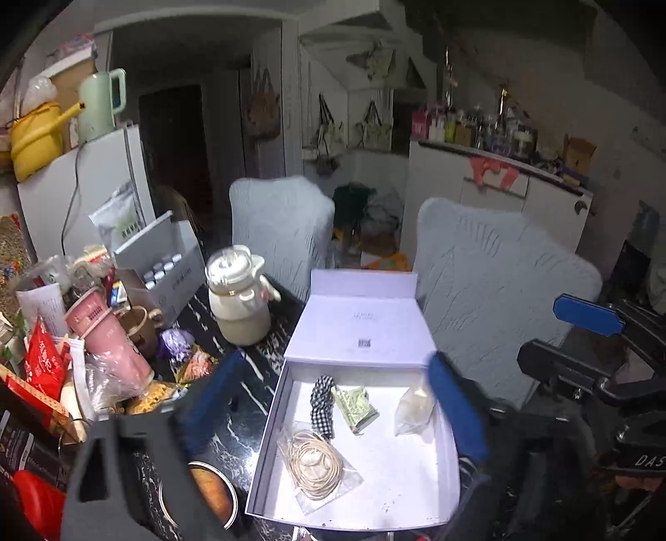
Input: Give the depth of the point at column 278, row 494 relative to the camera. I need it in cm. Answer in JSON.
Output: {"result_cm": 22.3}
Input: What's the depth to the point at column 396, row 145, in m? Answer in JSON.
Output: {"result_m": 2.251}
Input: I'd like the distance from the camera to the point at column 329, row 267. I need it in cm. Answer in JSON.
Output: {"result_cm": 54.3}
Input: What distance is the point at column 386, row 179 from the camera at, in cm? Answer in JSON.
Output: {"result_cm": 199.1}
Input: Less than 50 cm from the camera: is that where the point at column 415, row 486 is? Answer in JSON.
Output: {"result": true}
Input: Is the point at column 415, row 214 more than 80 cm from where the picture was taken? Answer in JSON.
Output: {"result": true}
